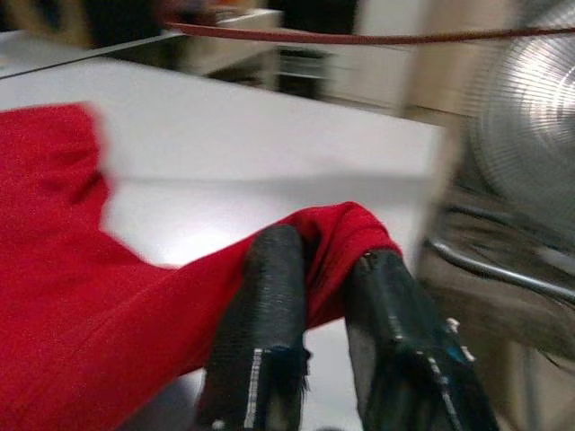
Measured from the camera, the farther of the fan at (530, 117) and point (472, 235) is point (472, 235).
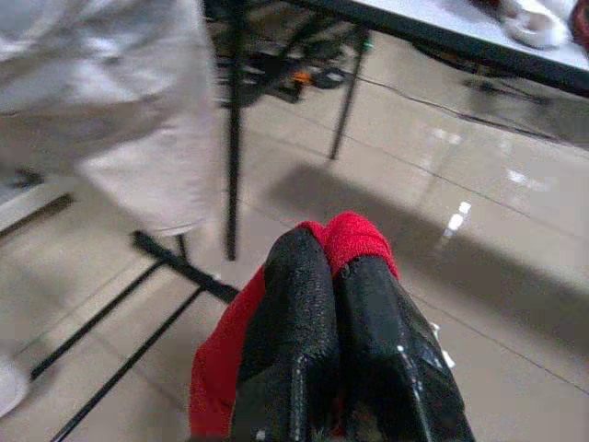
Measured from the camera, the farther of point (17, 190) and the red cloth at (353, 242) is point (17, 190).
